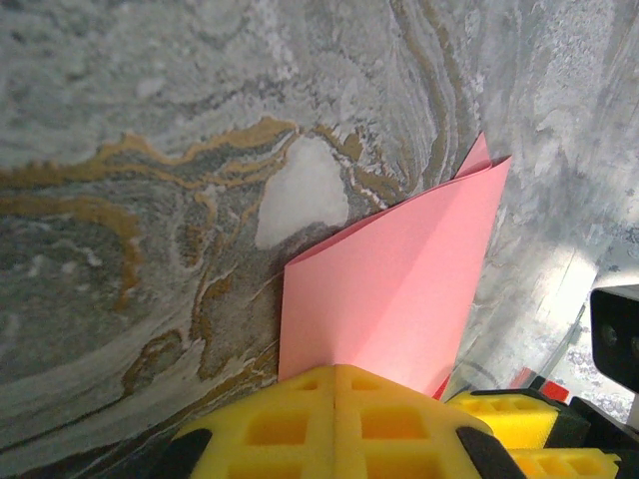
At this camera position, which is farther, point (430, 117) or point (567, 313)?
point (567, 313)

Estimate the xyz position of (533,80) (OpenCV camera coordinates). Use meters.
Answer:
(0.063, -0.048, 0.118)

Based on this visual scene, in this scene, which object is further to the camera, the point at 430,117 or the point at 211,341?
the point at 430,117

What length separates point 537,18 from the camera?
104mm

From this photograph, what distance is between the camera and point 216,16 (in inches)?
1.72

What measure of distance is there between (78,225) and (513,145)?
0.125 meters

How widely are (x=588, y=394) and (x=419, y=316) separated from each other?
2.341ft

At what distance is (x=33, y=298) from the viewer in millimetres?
41

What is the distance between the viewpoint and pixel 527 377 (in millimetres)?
411

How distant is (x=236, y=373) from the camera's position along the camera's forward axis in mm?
69

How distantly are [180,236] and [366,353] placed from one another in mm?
69

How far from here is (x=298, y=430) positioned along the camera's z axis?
0.071 meters

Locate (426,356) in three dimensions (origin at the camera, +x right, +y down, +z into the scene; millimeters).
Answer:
(37, 42, 142)

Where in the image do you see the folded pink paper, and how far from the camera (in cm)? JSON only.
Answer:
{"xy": [399, 289], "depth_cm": 10.4}

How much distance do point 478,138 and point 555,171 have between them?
9.6 centimetres

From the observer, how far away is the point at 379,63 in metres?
0.066

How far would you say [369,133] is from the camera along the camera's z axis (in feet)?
0.233

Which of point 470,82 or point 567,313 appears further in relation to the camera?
point 567,313
